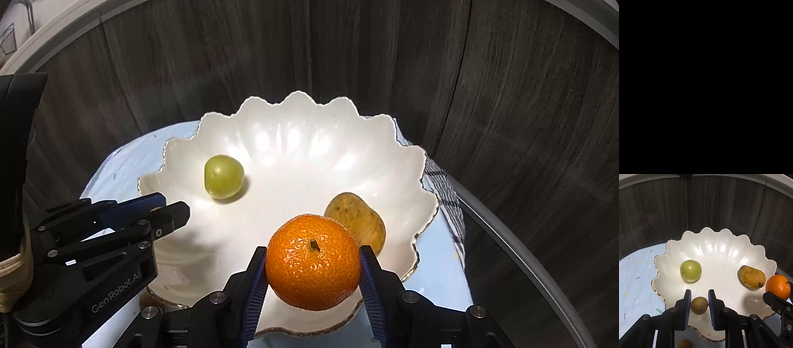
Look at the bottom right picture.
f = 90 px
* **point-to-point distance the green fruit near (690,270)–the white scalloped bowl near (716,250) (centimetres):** 12.5
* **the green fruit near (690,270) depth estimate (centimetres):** 18.9
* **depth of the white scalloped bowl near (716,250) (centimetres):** 28.4
